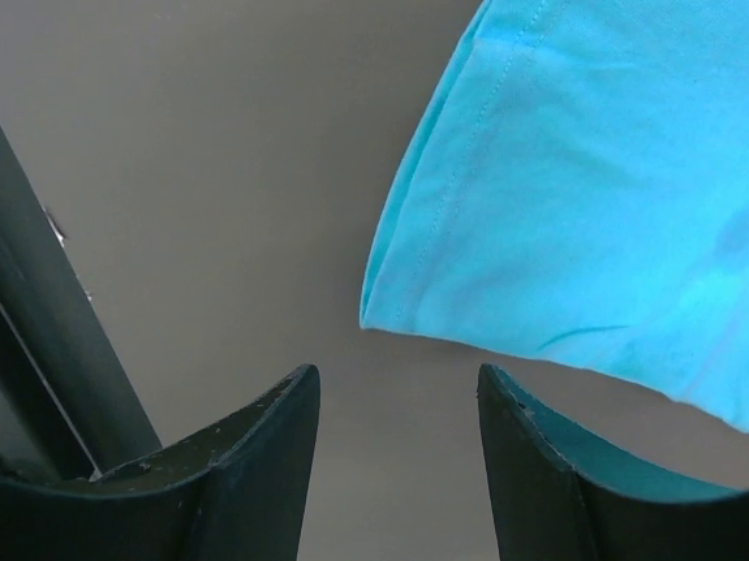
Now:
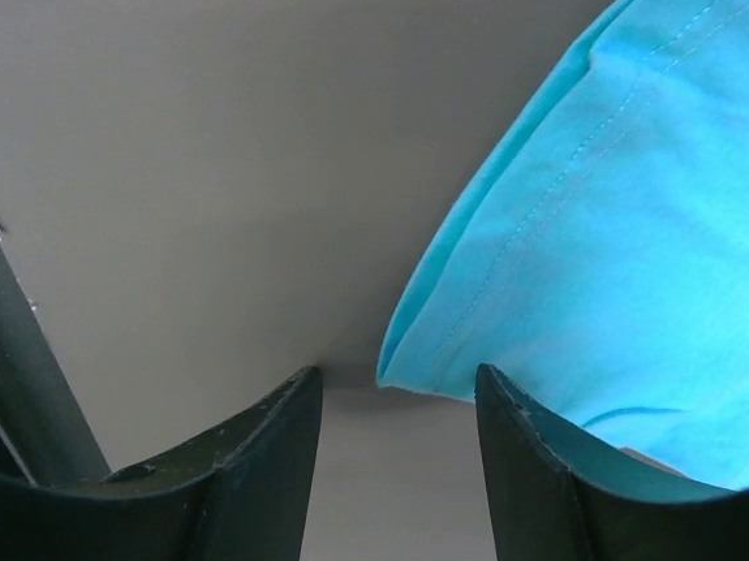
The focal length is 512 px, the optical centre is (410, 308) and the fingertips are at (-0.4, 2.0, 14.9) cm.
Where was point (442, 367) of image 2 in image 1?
[412, 308]
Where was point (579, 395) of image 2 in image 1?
[532, 321]
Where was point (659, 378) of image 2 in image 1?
[601, 299]
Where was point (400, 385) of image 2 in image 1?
[379, 327]
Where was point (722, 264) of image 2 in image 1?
[628, 192]
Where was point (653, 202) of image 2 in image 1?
[555, 147]
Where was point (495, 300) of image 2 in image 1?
[443, 244]
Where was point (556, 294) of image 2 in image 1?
[495, 234]
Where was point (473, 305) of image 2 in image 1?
[425, 250]
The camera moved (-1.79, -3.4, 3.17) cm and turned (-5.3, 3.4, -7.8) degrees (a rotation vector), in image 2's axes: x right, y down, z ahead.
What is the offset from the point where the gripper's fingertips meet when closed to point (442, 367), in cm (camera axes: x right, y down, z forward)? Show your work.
In image 1: (412, 308)
Lens distortion: small
Corrected for the turn = (412, 308) rotated by (5.3, -3.4, 7.8) degrees = (385, 259)
Shift in y = 259 - 367 = -108 px
Pixels from centre = 259 - 308 = -49 px
Depth = (focal length * move down - pixels from centre * move ahead) / shift = (512 * (-3.4) - (-49) * 3.17) / (-108) = (-1740.8 - (-155.33)) / (-108) = -1585.47 / (-108) = 14.7 cm
Right of the camera = (x - centre x) * depth / focal length = (442 - 410) * 14.7 / 512 = 0.9 cm
Down from the camera = (y - centre y) * depth / focal length = (367 - 308) * 14.7 / 512 = 1.7 cm
From the fingertips = (right, down, depth) - fingertips = (0.9, 1.7, 14.7) - (-0.4, 2.0, 14.9) = (1.3, -0.3, -0.2) cm
If I closed now, would that point be between the fingertips? yes
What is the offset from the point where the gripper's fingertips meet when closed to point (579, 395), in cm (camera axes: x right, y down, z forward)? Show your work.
In image 1: (532, 321)
Lens distortion: small
Corrected for the turn = (532, 321) rotated by (5.3, -3.4, 7.8) degrees = (501, 288)
Shift in y = 288 - 395 = -107 px
Pixels from centre = 288 - 308 = -20 px
Depth = (focal length * move down - pixels from centre * move ahead) / shift = (512 * (-3.4) - (-20) * 3.17) / (-107) = (-1740.8 - (-63.4)) / (-107) = -1677.4 / (-107) = 15.7 cm
Right of the camera = (x - centre x) * depth / focal length = (579 - 410) * 15.7 / 512 = 5.2 cm
Down from the camera = (y - centre y) * depth / focal length = (395 - 308) * 15.7 / 512 = 2.7 cm
From the fingertips = (right, down, depth) - fingertips = (5.2, 2.7, 15.7) - (-0.4, 2.0, 14.9) = (5.6, 0.7, 0.8) cm
If I closed now, would that point be between the fingertips? no
